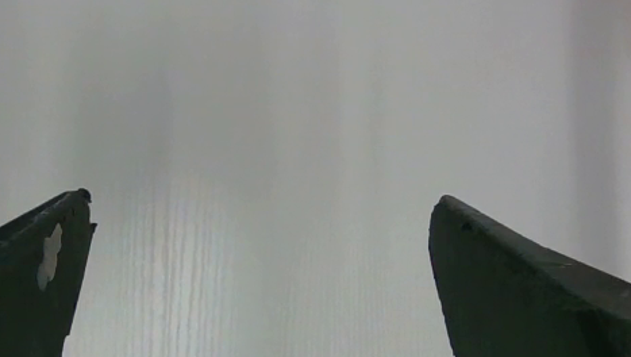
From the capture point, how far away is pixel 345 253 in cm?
38.3

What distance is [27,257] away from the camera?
10.7 cm

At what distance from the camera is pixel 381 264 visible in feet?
1.315

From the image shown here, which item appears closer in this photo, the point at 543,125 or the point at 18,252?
the point at 18,252

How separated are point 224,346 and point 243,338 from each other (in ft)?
0.041

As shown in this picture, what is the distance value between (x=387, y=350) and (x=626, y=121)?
0.356 metres

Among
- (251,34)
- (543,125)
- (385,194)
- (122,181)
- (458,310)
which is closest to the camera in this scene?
(458,310)

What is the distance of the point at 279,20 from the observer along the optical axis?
14.09 inches

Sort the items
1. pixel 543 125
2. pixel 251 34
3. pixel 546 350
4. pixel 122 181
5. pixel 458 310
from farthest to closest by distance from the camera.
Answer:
pixel 543 125 → pixel 251 34 → pixel 122 181 → pixel 458 310 → pixel 546 350

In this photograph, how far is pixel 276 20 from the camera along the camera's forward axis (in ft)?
1.171

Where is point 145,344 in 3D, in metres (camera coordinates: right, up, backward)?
(-0.089, -0.086, -0.303)

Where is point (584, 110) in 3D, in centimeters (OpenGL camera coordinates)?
(24.1, 6.3, -54.9)

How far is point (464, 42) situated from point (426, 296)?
0.636ft

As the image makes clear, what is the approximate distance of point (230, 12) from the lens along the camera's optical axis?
338mm

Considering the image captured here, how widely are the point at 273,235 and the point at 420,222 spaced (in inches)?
4.80

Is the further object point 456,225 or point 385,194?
point 385,194

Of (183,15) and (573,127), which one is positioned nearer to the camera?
(183,15)

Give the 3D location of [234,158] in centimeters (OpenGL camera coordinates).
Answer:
(-4.8, 1.2, -33.7)

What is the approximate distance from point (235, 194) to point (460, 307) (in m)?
0.221

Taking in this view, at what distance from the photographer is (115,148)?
296mm

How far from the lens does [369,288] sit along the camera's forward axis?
0.394 m

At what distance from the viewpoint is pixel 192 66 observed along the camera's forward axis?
323 millimetres
